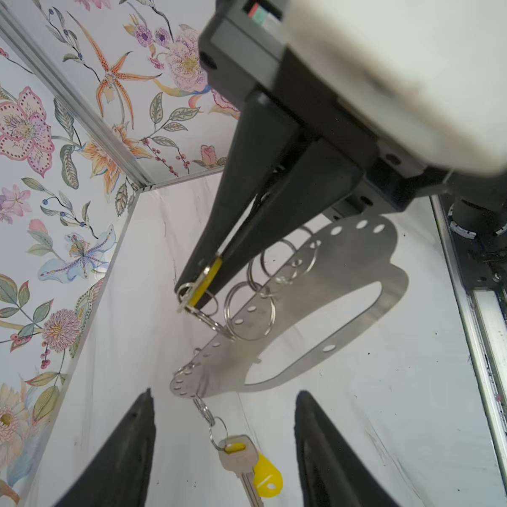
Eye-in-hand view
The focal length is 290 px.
Operator: What's the depth of the yellow tag at [212, 271] in this frame? I need it in m.
Robot: 0.109 m
Operator: up or down, tool frame, gripper line to the yellow tag at [212, 271], how far
I need it in m.
Robot: up: 0.031 m
Operator: How much left-right adjustment before the fingers are lined up with the yellow tag at [212, 271]? I need it in m.
Robot: left: 0.003 m
